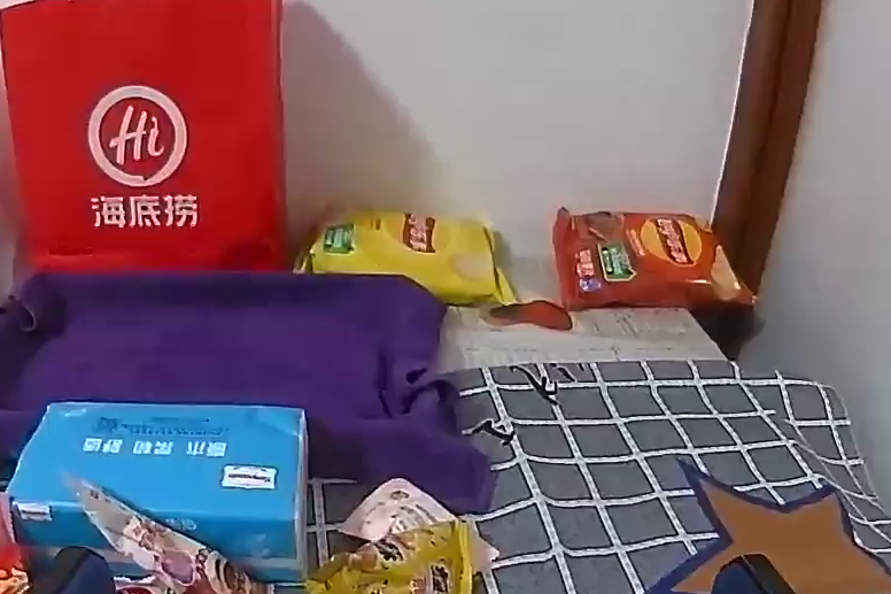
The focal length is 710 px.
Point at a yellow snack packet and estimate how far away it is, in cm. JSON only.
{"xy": [408, 585], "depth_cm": 31.4}
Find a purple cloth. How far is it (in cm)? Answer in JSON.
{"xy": [343, 352], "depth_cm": 52.9}
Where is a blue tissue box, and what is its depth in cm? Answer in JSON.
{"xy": [223, 476], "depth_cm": 33.6}
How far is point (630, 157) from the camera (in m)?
0.681
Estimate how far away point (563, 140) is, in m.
0.667
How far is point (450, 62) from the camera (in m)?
0.615
